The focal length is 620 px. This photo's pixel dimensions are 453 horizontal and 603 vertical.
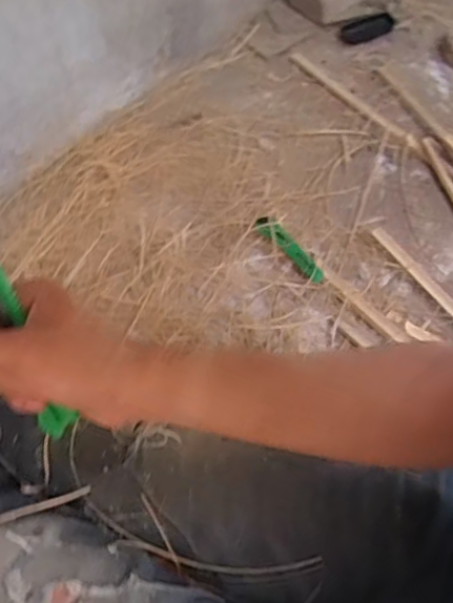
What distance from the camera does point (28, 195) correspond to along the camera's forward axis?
106.3 cm

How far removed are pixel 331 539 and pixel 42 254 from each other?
65.9 centimetres

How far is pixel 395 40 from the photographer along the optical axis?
1.287 m

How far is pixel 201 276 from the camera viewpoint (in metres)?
0.975

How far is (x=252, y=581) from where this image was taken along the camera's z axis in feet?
1.790

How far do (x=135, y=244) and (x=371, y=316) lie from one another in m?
0.394

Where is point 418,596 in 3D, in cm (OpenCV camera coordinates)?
(14.3, 22.0, 45.9)

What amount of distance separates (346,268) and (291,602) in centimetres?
59.5

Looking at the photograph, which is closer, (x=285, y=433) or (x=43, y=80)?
(x=285, y=433)

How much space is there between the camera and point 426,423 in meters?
0.409

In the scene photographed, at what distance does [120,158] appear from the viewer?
1.092 metres

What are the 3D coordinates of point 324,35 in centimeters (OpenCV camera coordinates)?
(20.4, -55.6, 129.3)

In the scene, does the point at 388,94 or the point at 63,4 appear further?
the point at 388,94

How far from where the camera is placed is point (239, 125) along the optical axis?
1.146 metres

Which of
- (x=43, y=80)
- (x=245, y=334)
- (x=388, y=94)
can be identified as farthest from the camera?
(x=388, y=94)

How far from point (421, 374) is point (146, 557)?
319 millimetres

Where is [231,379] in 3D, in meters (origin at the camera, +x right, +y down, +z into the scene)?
(0.003, 0.049, 0.390)

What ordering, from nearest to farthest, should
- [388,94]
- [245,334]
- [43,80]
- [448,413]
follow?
1. [448,413]
2. [245,334]
3. [43,80]
4. [388,94]

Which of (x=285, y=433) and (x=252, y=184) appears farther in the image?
(x=252, y=184)

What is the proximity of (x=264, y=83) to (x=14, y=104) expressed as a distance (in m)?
0.484

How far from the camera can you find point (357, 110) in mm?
1167

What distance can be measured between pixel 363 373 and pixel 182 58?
1.000m

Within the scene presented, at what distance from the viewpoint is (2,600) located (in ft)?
1.725
